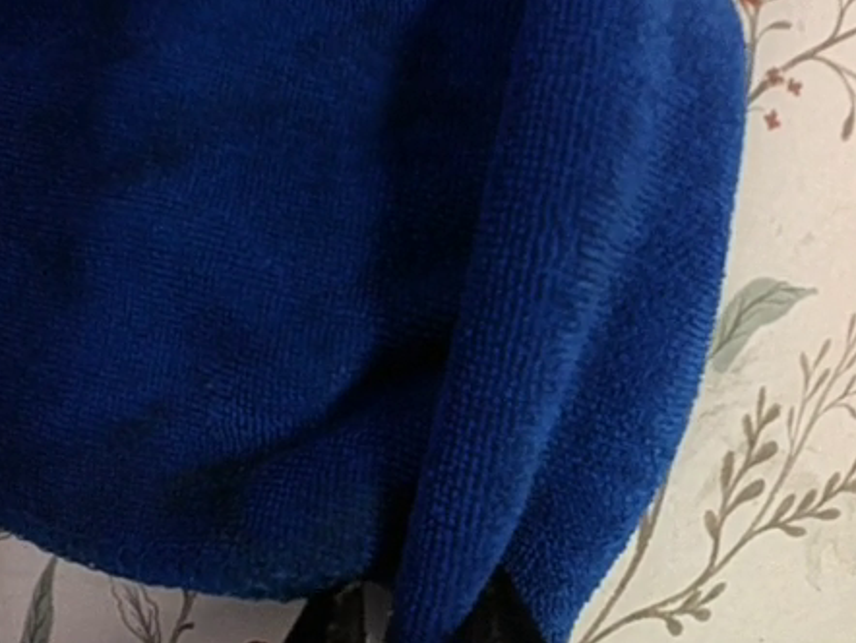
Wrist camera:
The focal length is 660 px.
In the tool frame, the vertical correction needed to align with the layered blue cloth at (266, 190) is 55 millimeters up.
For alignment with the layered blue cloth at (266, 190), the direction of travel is left.
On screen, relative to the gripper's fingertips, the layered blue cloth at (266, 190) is higher.
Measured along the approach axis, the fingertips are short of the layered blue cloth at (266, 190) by 27 millimeters.
